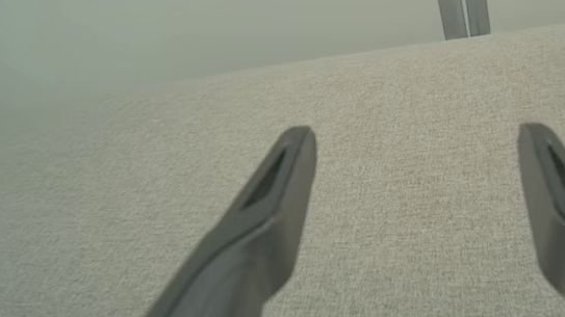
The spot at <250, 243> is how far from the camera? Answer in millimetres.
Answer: 84 millimetres
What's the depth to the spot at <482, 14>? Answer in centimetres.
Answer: 72.5 centimetres
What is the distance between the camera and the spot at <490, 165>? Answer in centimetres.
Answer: 29.1 centimetres
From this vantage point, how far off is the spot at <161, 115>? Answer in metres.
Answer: 0.513 metres
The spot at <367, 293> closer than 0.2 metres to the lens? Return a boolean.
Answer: False
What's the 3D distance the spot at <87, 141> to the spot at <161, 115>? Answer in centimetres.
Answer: 6.7 centimetres
